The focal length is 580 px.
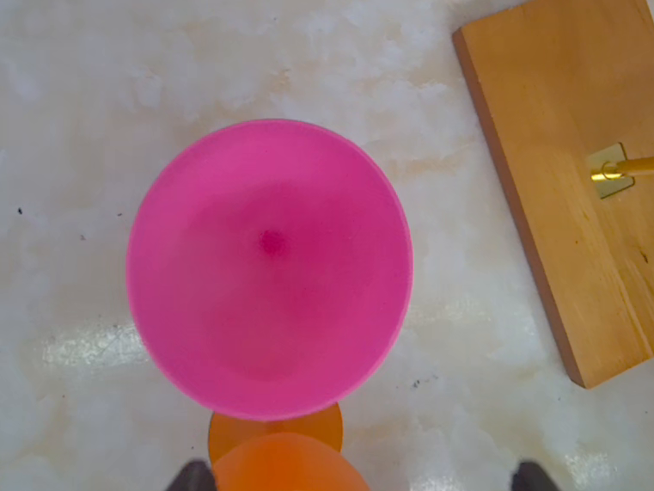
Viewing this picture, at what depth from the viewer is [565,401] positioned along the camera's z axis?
36.1 centimetres

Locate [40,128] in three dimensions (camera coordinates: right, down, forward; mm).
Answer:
(-157, -62, 321)

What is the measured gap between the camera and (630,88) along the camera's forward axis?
0.332 metres

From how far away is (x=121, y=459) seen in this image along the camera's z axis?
0.337m

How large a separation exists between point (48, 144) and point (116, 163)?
0.037m

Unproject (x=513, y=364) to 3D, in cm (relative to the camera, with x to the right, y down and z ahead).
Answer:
(11.4, 6.6, 35.6)

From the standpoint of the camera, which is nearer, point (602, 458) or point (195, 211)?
point (195, 211)

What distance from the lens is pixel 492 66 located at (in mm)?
322

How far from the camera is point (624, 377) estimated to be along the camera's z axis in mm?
364

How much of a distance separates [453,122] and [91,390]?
24.9 centimetres

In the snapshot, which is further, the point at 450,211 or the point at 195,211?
the point at 450,211

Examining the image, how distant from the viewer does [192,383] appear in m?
0.174

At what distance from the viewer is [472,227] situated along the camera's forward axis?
1.141 feet

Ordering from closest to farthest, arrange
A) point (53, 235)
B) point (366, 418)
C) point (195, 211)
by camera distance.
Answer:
point (195, 211) → point (53, 235) → point (366, 418)

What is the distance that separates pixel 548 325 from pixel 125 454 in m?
0.253

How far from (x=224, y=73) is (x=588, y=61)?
0.709 ft

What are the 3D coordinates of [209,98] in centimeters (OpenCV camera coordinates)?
(-6.7, -8.0, 32.8)

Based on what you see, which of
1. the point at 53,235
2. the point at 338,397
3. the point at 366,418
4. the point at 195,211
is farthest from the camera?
the point at 366,418

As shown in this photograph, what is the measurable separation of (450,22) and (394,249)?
21.0 cm

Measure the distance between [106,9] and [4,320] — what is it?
16.7 centimetres

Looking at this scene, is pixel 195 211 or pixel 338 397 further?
pixel 195 211

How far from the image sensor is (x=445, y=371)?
0.352 meters

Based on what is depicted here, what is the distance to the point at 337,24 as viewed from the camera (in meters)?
0.332
